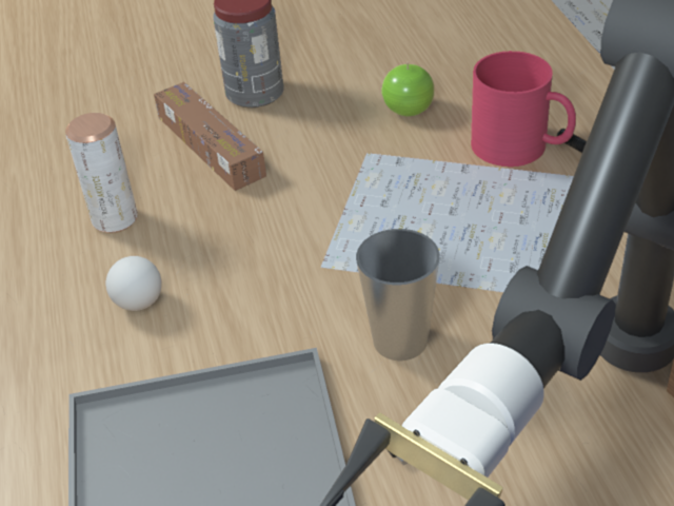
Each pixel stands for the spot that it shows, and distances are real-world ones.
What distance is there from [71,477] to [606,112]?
553 mm

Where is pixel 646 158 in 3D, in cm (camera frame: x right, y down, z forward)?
(21.2, -6.5, 69.9)

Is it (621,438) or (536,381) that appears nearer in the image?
(536,381)

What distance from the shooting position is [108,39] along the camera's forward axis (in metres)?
1.508

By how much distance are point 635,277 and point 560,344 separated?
0.844 feet

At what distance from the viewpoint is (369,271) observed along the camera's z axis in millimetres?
987

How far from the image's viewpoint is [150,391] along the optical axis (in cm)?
99.4

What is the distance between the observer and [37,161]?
50.86 inches

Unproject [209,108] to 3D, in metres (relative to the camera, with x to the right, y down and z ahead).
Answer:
(-0.160, -0.181, 1.289)

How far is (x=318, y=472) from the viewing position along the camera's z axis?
0.911m

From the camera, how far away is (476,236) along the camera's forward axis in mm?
1136

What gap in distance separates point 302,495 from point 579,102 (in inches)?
26.68

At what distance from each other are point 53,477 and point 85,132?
1.211ft

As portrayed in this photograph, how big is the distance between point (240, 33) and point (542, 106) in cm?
38.2

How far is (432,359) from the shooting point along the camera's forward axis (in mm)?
1005

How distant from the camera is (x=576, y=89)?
1340 mm

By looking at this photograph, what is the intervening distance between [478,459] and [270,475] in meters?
0.339

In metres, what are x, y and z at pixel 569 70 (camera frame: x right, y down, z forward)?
(0.313, -0.246, 1.375)

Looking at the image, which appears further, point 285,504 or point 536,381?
point 285,504

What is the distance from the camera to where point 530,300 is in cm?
71.2
